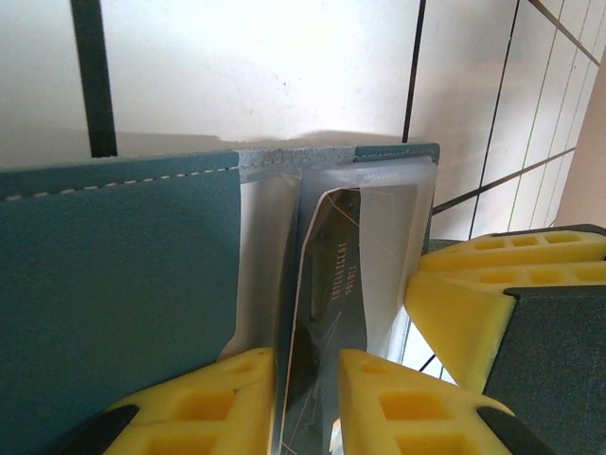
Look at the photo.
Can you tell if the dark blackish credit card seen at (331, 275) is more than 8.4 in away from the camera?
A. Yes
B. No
B
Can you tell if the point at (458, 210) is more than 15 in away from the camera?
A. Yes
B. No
B
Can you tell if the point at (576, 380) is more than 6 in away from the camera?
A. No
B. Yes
A
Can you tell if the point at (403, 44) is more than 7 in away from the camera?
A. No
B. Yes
A
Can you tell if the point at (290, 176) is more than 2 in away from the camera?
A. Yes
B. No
A
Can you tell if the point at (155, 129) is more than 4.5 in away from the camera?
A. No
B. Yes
A
